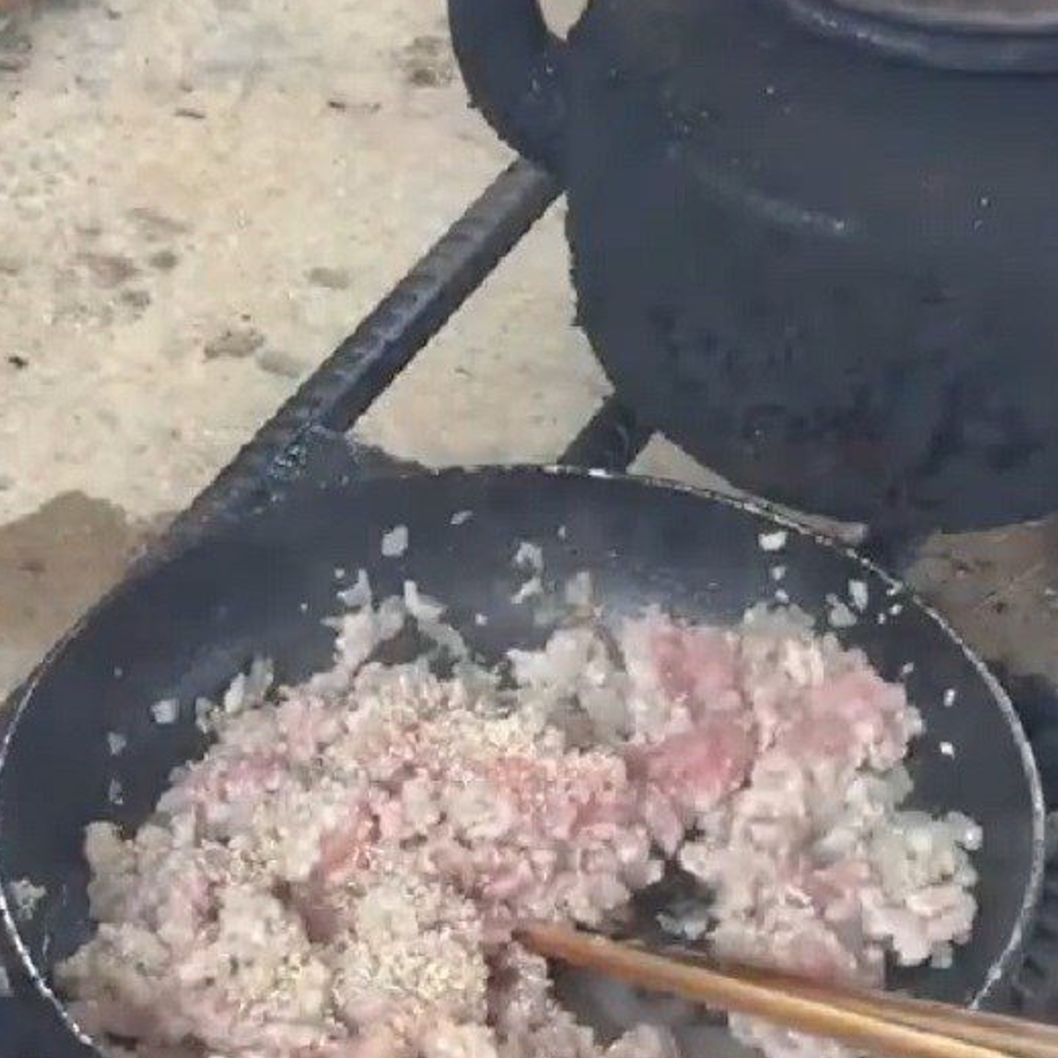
Operator: How far into the scene is the minced pork in pan seen at column 494, row 832, counting from the camera?
Options: 1944 mm | 904 mm | 8986 mm | 4180 mm
Robot: 904 mm
Operator: How far into the scene is the spot at column 885, row 243, counting from the camera?
Options: 451 mm | 939 mm
Robot: 939 mm
Operator: How far into the scene is the spot at column 757, row 404, counting from the camera?
Options: 1919 mm | 978 mm | 3764 mm
Robot: 978 mm
